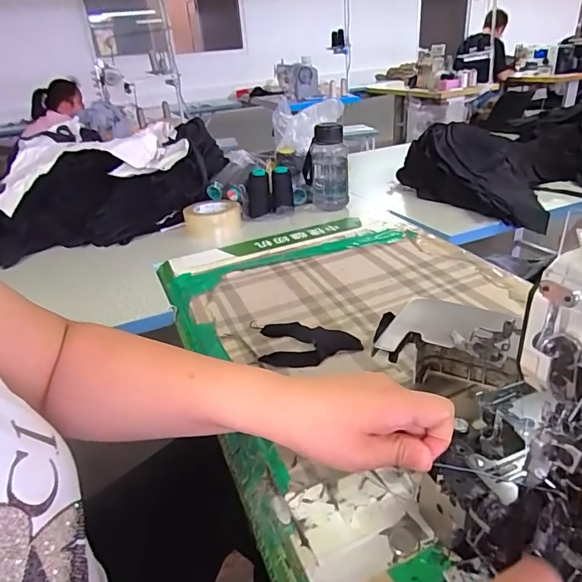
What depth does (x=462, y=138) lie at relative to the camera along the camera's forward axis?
126.7 cm

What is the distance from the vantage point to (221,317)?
0.694 m

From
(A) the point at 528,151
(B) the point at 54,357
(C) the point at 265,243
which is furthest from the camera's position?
(A) the point at 528,151

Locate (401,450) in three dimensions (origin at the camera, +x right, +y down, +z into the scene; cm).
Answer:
(7.5, 10.8, 30.9)

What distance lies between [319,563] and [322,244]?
0.637 meters

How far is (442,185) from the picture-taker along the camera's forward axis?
3.636 feet

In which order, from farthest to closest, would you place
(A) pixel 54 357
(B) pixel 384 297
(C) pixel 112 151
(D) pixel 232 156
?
(D) pixel 232 156, (C) pixel 112 151, (B) pixel 384 297, (A) pixel 54 357

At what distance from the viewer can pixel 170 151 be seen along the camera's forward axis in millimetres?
1115

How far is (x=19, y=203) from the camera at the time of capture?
95.7cm

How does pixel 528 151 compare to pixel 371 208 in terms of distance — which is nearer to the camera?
pixel 371 208

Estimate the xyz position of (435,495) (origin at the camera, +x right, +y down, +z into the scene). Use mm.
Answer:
(124, 175, 390)

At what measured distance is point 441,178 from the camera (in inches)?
43.88

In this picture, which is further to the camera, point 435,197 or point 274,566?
point 435,197

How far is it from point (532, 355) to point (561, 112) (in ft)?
5.262

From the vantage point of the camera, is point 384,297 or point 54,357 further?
point 384,297

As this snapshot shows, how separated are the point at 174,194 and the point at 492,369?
79.2 cm

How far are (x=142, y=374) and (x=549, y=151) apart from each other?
1354 mm

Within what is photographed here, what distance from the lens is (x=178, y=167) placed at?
106.6 cm

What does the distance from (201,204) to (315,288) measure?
0.451 metres

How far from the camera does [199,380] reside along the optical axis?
13.31 inches

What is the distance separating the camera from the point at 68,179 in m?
1.008

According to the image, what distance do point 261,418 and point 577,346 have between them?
195 mm

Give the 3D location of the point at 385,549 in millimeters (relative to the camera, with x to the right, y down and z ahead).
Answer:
(75, 205, 363)
